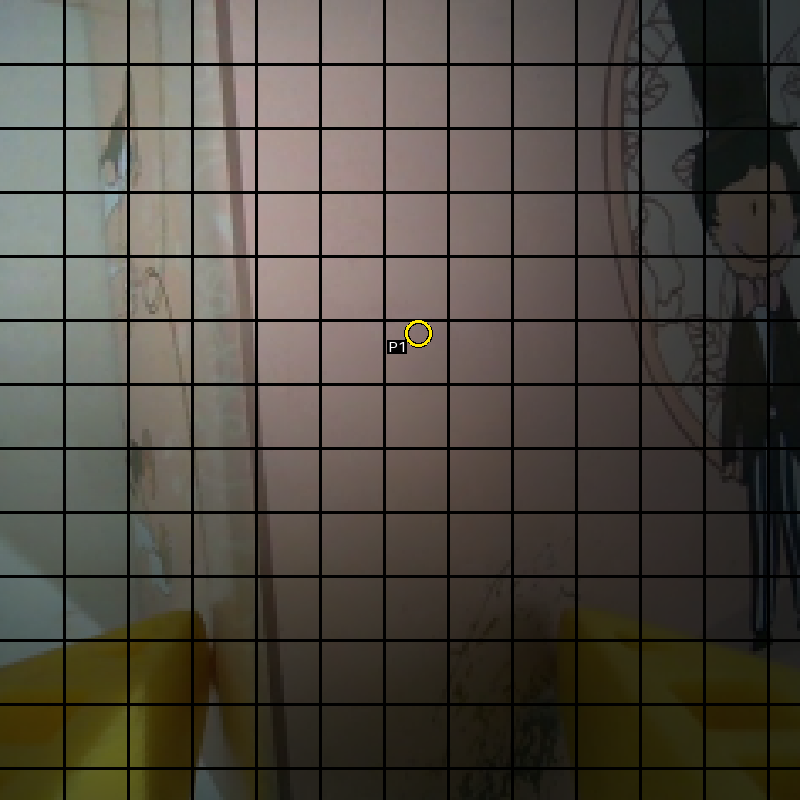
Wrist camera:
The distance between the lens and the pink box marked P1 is 8.2 centimetres.
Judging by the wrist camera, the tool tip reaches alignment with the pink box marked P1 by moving up.
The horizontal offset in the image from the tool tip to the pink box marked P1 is 0.4 centimetres right.
